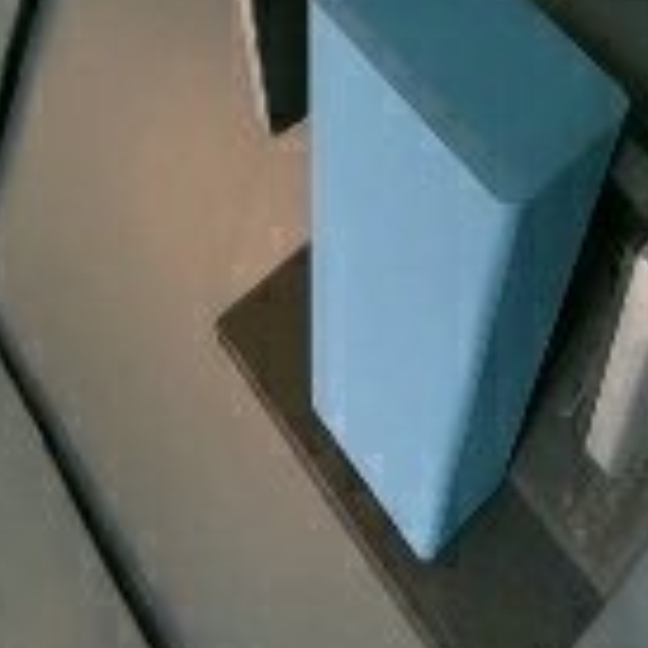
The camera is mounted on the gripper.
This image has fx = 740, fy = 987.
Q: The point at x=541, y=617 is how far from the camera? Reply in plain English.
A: From where the picture was taken, the point at x=541, y=617 is about 18.3 cm away.
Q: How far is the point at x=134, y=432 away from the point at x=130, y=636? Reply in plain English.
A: The distance from the point at x=134, y=432 to the point at x=130, y=636 is 6.1 cm.
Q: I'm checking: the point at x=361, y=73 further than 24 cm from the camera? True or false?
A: False
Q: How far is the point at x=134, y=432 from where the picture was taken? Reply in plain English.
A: The point at x=134, y=432 has a depth from the camera of 31.0 cm.
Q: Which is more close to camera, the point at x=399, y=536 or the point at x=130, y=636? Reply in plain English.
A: Between the point at x=399, y=536 and the point at x=130, y=636, the lens is nearest to the point at x=399, y=536.
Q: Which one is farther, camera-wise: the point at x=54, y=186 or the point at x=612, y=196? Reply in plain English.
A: In this photo, of the point at x=54, y=186 and the point at x=612, y=196, the more distant one is the point at x=54, y=186.
